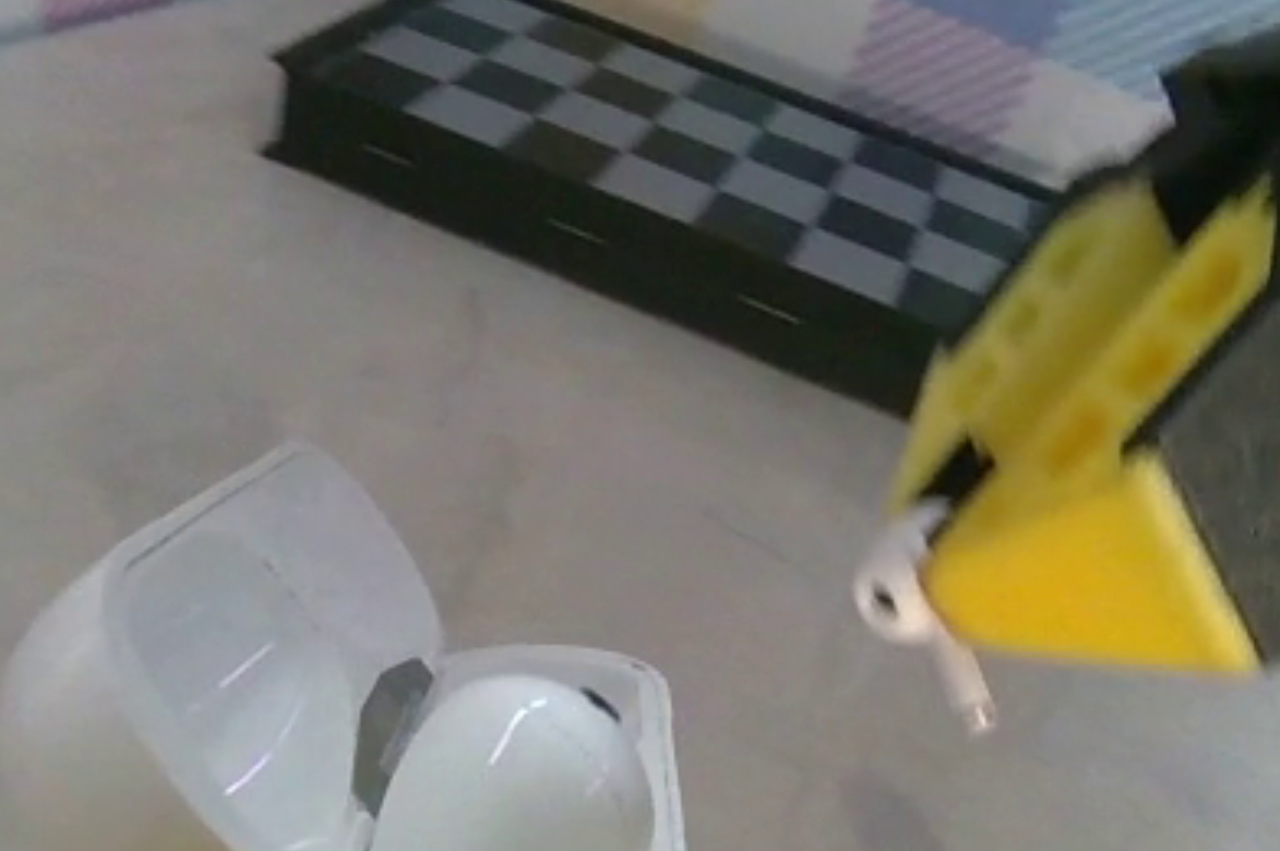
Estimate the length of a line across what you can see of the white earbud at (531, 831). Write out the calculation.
True span ≈ 1.4 cm
Endpoints: (382, 813), (649, 846)
Apparent span = √((649 − 382)² + (846 − 813)²) = 269 px
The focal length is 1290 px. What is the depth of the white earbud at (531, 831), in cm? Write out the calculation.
Distance = focal length × true span / apparent span = 1290 × 1.4 / 269 = 6.7 cm
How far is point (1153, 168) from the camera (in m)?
0.185
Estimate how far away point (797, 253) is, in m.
0.478
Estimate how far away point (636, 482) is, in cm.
42.0
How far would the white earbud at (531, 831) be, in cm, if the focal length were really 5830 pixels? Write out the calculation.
Distance = focal length × true span / apparent span = 5830 × 1.4 / 269 = 30.3 cm
